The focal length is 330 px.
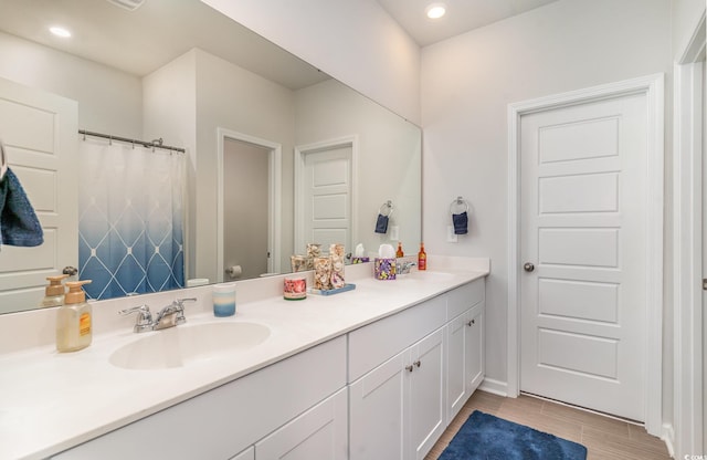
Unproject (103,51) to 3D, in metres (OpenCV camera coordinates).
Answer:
(-0.80, -0.57, 1.06)

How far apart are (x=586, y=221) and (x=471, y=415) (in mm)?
1469

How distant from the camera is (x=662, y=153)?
6.17 feet

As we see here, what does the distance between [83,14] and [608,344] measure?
3045 mm

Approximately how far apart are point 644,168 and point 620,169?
0.12 metres

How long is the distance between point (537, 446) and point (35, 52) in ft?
8.78

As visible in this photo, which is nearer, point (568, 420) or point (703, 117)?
point (703, 117)

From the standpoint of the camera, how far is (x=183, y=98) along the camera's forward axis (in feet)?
4.17

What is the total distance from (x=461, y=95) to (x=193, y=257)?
228 cm

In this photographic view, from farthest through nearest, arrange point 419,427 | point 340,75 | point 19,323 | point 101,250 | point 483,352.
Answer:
point 483,352, point 340,75, point 419,427, point 101,250, point 19,323

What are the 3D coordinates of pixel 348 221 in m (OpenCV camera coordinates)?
(-0.03, -0.05, 2.09)

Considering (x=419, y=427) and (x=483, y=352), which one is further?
(x=483, y=352)

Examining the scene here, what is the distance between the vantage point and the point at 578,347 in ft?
7.31

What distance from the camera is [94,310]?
103 centimetres

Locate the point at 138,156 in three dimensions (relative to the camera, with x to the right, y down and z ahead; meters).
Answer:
(-0.74, -0.25, 1.14)

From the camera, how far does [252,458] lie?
32.1 inches

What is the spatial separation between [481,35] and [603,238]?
1.70m

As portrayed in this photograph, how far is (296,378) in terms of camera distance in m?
0.94

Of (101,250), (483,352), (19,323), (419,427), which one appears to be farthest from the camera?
(483,352)

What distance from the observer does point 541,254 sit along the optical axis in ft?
7.70

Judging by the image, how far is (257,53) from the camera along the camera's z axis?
1.52 metres

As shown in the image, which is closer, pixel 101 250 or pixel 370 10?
pixel 101 250

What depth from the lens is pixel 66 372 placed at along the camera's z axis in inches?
30.7
